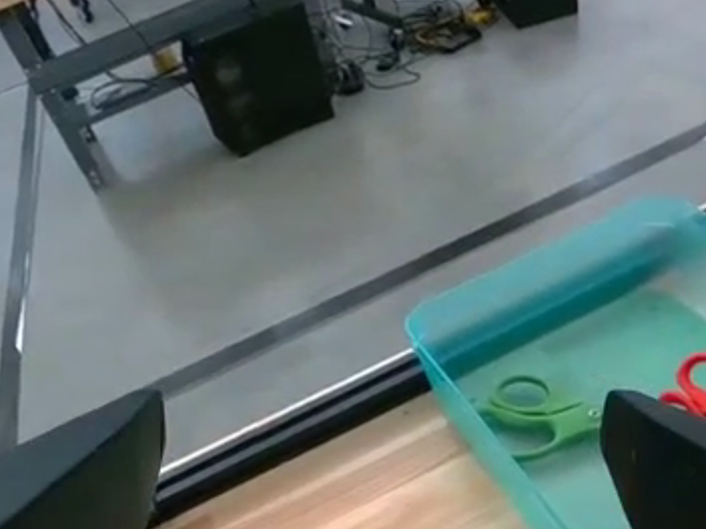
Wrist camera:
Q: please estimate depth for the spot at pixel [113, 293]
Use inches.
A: Approximately 86.3 in
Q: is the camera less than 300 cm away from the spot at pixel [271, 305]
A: Yes
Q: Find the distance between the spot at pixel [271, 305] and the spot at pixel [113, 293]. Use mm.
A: Approximately 632 mm
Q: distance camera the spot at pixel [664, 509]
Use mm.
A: Approximately 90 mm
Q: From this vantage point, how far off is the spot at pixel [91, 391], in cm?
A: Approximately 182.5 cm
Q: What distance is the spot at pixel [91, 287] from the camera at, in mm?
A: Approximately 2258 mm
